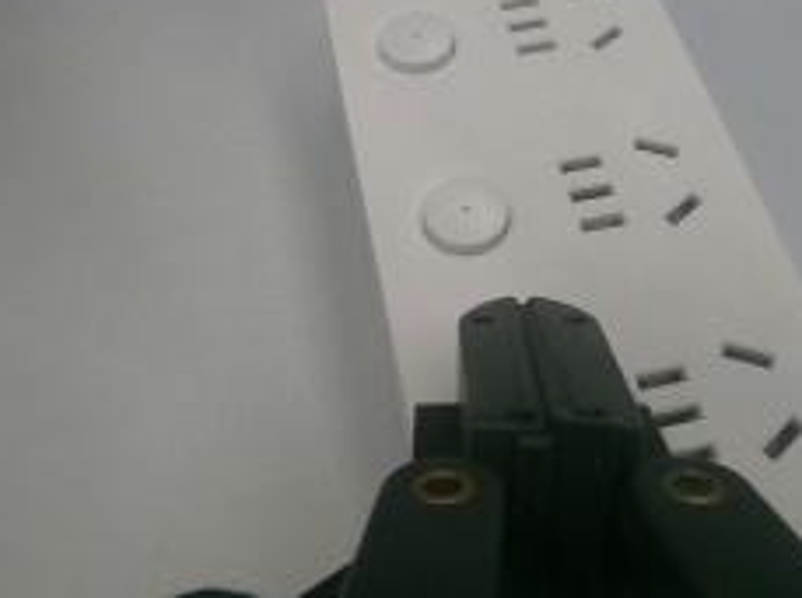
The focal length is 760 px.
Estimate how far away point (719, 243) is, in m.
0.13
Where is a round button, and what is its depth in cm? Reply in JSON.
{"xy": [418, 40], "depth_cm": 14.9}
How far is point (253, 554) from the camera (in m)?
0.14
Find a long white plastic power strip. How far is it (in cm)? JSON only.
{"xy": [558, 187], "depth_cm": 13.3}
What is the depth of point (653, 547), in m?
0.06
